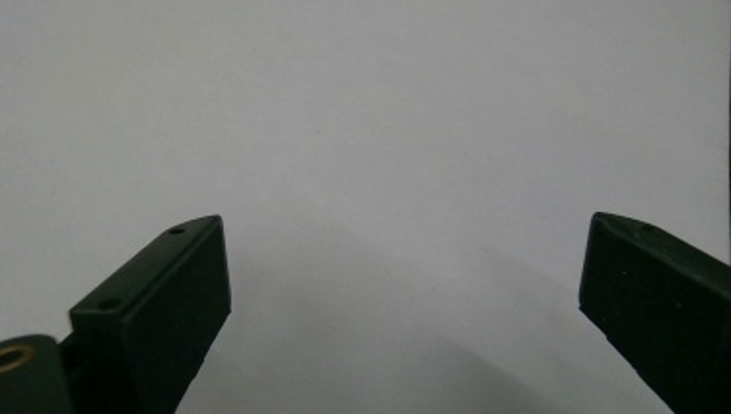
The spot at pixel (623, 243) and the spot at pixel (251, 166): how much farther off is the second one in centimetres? 7.8 centimetres
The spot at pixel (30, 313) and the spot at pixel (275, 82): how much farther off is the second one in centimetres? 7.4 centimetres
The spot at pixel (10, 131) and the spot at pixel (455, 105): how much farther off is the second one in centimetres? 4.8 centimetres
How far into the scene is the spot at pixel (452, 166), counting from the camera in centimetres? 17.6 centimetres
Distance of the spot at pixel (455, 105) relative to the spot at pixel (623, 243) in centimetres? 13.2 centimetres
